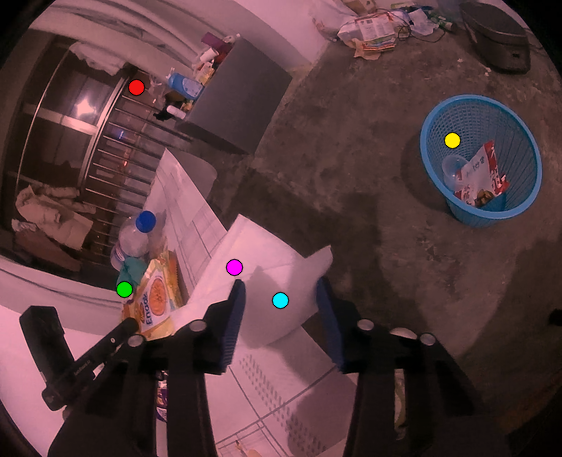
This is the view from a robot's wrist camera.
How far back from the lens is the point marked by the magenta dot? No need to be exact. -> 153 millimeters
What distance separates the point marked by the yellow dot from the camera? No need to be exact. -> 327 millimeters
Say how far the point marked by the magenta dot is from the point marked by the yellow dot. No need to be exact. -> 503 millimeters
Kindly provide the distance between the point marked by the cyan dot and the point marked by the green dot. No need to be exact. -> 356 millimeters
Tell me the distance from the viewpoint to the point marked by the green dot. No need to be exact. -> 320 millimeters
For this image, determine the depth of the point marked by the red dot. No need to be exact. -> 1496 millimeters
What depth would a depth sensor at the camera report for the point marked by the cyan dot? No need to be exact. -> 125 millimeters
